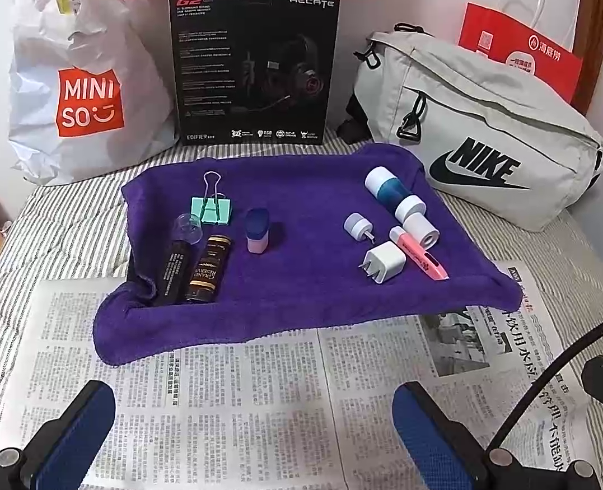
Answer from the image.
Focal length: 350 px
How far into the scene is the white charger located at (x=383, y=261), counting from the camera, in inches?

About 11.9 inches

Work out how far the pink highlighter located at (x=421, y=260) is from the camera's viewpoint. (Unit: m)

About 0.332 metres

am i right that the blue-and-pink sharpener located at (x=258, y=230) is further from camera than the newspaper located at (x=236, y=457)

Yes

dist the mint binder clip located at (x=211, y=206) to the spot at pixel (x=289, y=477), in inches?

About 10.5 inches

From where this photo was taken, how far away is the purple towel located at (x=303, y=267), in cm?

About 32.1 centimetres

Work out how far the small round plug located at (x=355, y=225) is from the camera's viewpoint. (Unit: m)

About 0.344 metres

